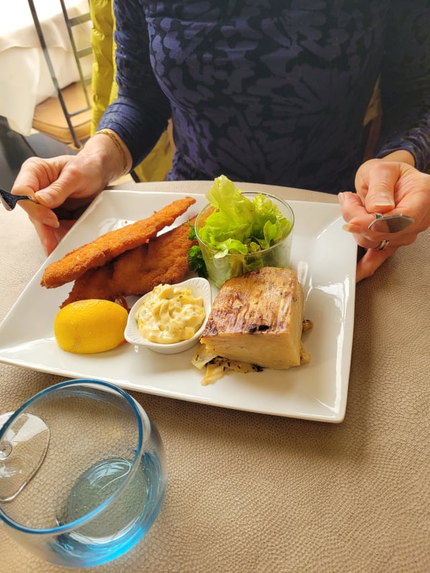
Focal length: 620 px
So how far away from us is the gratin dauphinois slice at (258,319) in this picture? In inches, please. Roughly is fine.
17 inches
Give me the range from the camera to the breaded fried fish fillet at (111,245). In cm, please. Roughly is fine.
54 centimetres
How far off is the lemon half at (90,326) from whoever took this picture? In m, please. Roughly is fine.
0.47 metres
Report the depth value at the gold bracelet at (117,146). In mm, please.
687 millimetres
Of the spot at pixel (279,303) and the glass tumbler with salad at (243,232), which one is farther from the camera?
the glass tumbler with salad at (243,232)
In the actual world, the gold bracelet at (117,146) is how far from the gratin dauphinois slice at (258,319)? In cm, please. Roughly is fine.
34 centimetres
